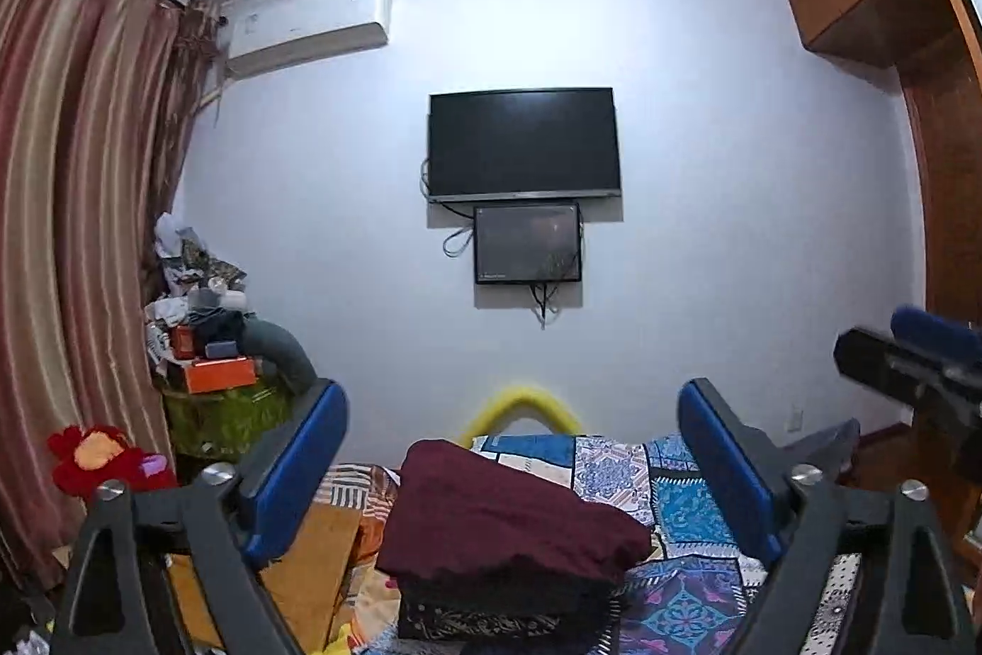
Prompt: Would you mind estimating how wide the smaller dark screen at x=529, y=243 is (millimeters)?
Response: Approx. 388 millimeters.

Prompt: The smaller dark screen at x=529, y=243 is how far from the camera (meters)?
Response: Approx. 1.590 meters.

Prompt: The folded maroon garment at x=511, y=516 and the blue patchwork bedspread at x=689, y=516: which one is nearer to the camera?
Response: The folded maroon garment.

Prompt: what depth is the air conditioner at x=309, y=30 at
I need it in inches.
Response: Approx. 60.9 inches.

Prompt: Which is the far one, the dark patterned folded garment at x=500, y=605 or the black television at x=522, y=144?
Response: The black television.

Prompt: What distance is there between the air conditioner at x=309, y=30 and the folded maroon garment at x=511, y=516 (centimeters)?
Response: Approx. 192.1 centimeters.

